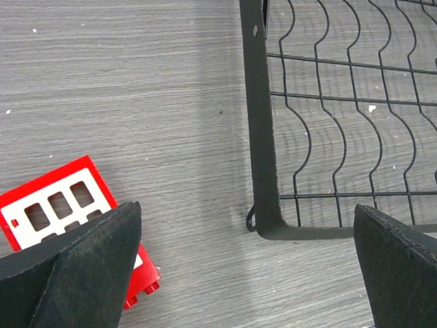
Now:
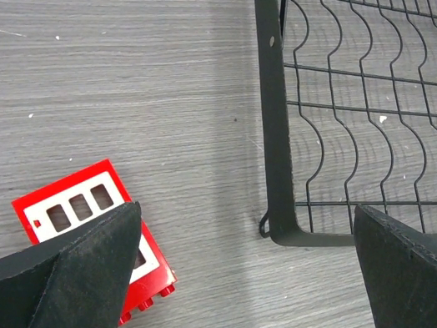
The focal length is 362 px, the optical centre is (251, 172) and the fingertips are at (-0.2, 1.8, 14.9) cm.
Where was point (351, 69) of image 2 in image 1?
[339, 58]
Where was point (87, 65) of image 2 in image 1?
[66, 59]
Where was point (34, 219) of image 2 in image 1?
[12, 219]
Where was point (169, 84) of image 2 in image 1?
[152, 77]
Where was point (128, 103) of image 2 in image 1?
[109, 97]
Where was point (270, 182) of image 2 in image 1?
[255, 175]
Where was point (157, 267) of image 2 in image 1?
[141, 264]
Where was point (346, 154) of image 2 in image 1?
[334, 145]
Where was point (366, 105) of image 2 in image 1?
[354, 95]
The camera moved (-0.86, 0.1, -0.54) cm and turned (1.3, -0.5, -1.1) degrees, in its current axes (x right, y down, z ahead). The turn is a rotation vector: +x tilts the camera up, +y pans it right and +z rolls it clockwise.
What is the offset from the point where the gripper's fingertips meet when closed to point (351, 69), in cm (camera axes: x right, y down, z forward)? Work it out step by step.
In image 1: (339, 58)
Lens distortion: small
Without the rotation = (339, 58) rotated by (-1.3, 0.5, 1.1) degrees = (344, 68)
Disparity in x = 344 − 351 = -7 px, too small to triangulate
Depth ≈ 35.3 cm
Right of the camera = (x − centre x) × depth ÷ focal length = (351 − 251) × 35.3 ÷ 362 = 9.8 cm
Down from the camera = (y − centre y) × depth ÷ focal length = (69 − 172) × 35.3 ÷ 362 = -10.0 cm
From the fingertips = (right, down, depth) − fingertips = (9.8, -10.0, 35.3) − (-0.2, 1.8, 14.9) = (10.0, -11.8, 20.4) cm
Would the fingertips close on that exact spot? no
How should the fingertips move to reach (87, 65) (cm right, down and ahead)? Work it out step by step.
In image 1: (66, 59)
Lens distortion: small
Without the rotation = (66, 59) rotated by (-1.3, 0.5, 1.1) degrees = (73, 65)
Disparity in x = 73 − 87 = -14 px
Pixels from centre = 73 − 251 = -178 px
Depth = (focal length × move right − pixels from centre × move ahead) ÷ disparity = (362 × (-0.86) − (-178) × (-0.54)) ÷ (-14) = (-311.32 − 96.12) ÷ (-14) = -407.44 ÷ (-14) = 29.1 cm
Right of the camera ≈ -13.3 cm
Down from the camera ≈ -8.7 cm
From the fingertips = (right, down, depth) − fingertips = (-13.3, -8.7, 29.1) − (-0.2, 1.8, 14.9) = (-13.1, -10.5, 14.2) cm
Would the fingertips close on that exact spot? no
